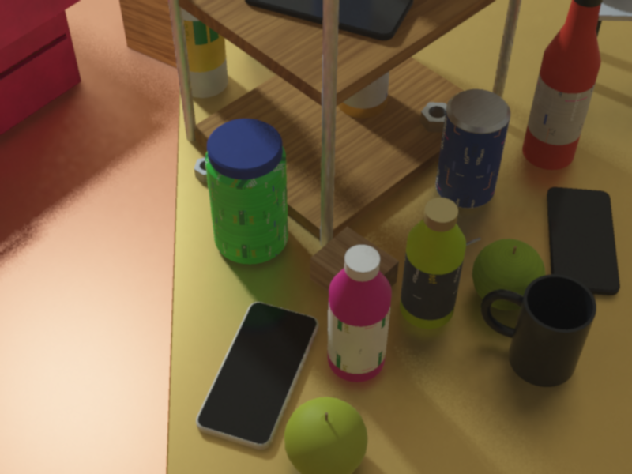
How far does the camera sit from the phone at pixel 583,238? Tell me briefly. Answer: Roughly 41.6 in.
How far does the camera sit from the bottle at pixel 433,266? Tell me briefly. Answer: Roughly 36.0 in.
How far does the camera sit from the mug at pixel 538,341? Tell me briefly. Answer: Roughly 35.4 in.
